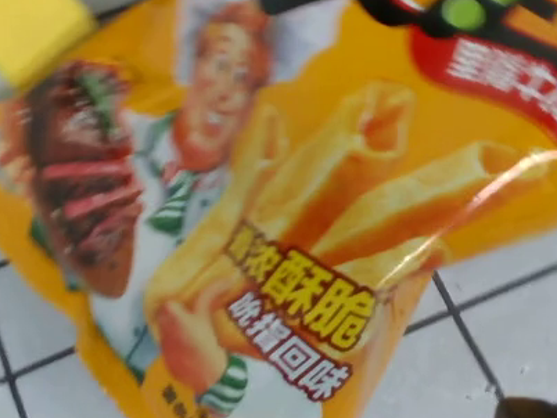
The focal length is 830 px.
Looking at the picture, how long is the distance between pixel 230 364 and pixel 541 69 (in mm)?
109

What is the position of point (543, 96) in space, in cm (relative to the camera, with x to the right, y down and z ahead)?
(6.6, -2.8, 21.6)

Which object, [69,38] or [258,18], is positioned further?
[69,38]

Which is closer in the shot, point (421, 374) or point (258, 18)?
point (258, 18)

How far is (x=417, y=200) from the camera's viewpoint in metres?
0.205

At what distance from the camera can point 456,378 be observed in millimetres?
273

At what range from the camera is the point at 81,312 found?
10.35 inches

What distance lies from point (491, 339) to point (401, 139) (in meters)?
0.098

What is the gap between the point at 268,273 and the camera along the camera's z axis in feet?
0.691

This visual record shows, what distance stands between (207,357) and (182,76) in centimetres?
8.8

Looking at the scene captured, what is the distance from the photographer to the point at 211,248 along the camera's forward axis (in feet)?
0.729

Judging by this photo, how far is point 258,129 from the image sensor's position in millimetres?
221

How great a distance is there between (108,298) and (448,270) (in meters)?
0.117

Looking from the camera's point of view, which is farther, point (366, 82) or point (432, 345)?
point (432, 345)

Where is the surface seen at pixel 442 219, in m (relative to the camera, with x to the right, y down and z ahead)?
(0.039, 0.003, 0.204)

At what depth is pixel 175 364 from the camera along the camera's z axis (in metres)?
0.227

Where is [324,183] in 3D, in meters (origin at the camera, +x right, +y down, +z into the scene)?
(0.011, -0.006, 0.209)

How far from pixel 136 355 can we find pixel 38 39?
0.398 ft

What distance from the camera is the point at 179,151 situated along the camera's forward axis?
24.2cm

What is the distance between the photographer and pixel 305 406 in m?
0.212
